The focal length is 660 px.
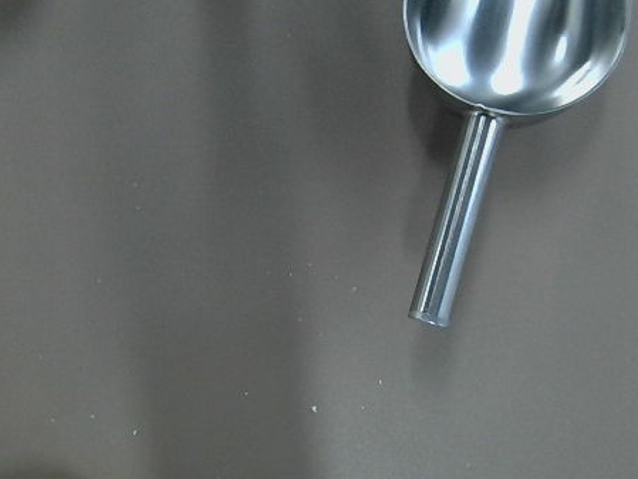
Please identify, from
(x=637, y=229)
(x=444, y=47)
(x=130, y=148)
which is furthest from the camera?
(x=130, y=148)

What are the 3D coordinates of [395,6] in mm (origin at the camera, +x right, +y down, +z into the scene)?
(39, -117, 337)

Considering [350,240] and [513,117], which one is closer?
[513,117]

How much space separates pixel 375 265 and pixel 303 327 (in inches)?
1.96

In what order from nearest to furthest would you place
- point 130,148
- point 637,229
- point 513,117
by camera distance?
1. point 513,117
2. point 637,229
3. point 130,148

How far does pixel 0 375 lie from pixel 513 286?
27.7cm

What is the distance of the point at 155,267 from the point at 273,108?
10.4cm

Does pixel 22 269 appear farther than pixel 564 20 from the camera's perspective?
Yes

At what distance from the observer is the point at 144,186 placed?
1.140 ft

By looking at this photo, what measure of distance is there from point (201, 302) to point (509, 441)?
17.5cm

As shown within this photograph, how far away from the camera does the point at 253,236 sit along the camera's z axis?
1.124 feet

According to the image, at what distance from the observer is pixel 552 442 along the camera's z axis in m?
0.329

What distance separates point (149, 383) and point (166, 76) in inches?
6.37

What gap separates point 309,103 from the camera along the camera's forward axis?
1.117 ft

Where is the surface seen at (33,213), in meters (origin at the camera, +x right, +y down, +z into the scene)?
(-0.153, -0.014, 0.353)

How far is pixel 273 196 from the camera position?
0.342 m

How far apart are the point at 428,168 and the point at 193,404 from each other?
0.174m

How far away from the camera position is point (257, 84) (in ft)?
1.125

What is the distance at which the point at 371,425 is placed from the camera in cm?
33.7

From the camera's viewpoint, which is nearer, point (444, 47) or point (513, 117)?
point (513, 117)

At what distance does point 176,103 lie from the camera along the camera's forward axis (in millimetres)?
346

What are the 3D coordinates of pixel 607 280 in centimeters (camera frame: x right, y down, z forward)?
(14.4, 2.1, 32.7)

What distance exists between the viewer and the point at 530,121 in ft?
0.947
